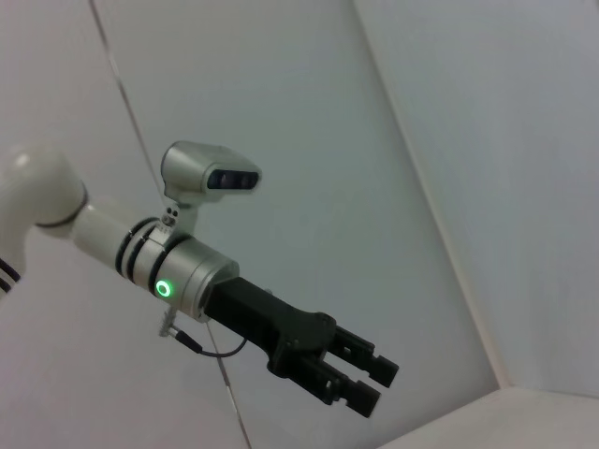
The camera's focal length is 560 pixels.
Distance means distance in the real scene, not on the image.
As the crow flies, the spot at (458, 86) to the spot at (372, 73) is 18.5 centimeters.
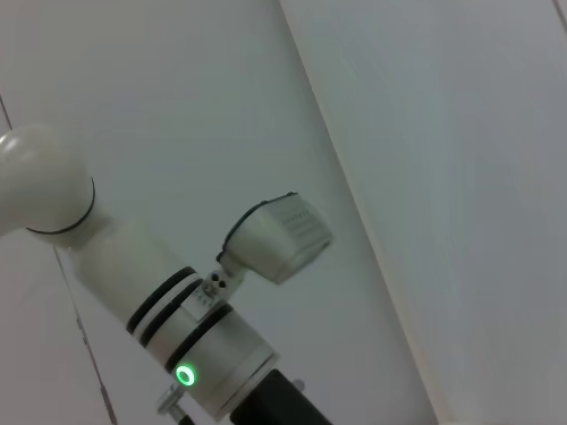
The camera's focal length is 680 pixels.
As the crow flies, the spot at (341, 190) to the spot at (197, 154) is 20.6 centimeters.
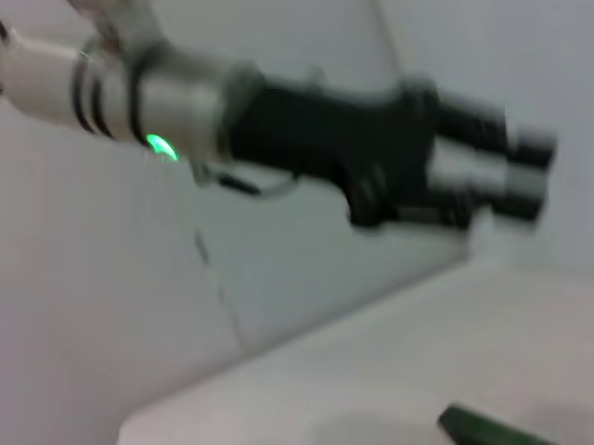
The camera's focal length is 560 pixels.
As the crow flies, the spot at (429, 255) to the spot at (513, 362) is 33.9 centimeters.
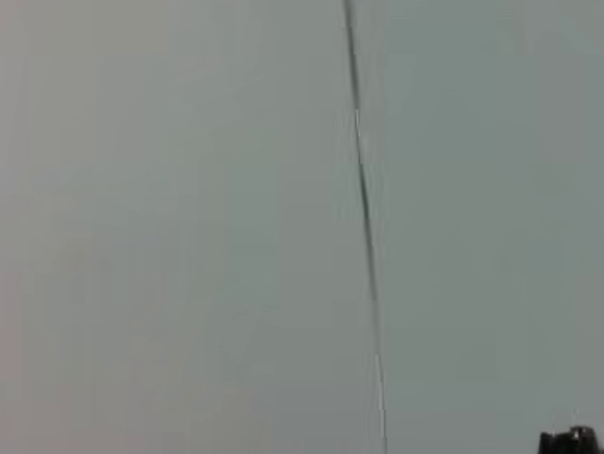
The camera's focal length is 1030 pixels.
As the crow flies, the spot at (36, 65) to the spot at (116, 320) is 22.1 centimeters.
